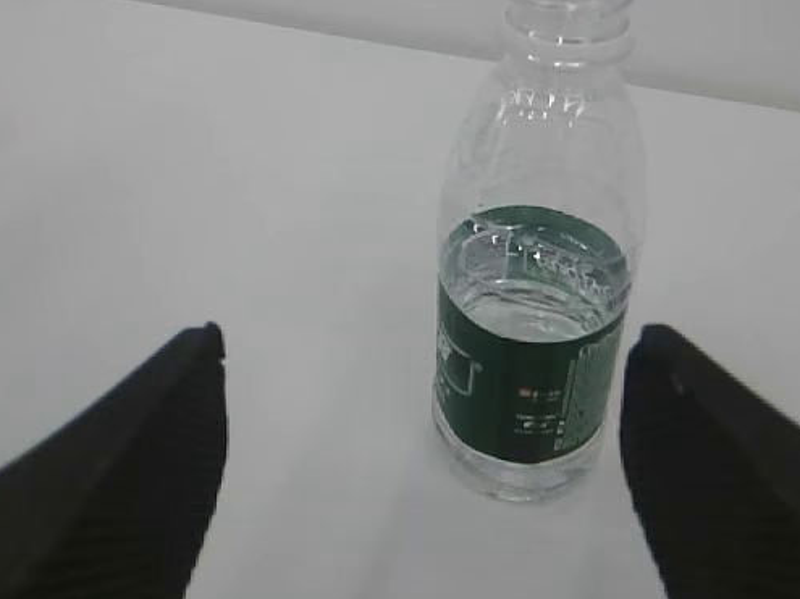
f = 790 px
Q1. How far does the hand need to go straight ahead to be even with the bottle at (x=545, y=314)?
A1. About 8.1 cm

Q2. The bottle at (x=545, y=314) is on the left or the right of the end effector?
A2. Right

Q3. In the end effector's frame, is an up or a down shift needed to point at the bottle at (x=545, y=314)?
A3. Down

